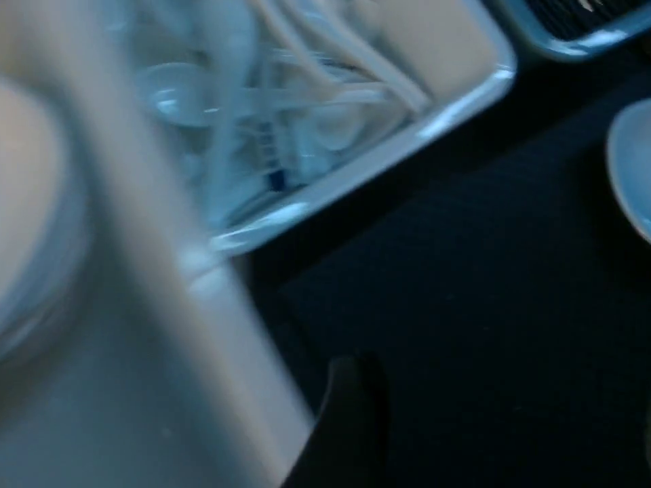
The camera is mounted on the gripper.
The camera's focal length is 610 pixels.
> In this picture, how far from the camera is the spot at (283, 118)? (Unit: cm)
39.9 cm or so.
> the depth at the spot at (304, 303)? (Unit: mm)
Depth: 398 mm.
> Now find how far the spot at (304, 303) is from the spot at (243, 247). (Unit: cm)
Just about 9.8 cm.
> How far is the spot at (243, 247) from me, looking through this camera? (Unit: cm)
It's roughly 31.2 cm from the lens.
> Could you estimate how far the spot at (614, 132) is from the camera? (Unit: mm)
Maybe 467 mm.
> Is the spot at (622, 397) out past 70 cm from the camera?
no
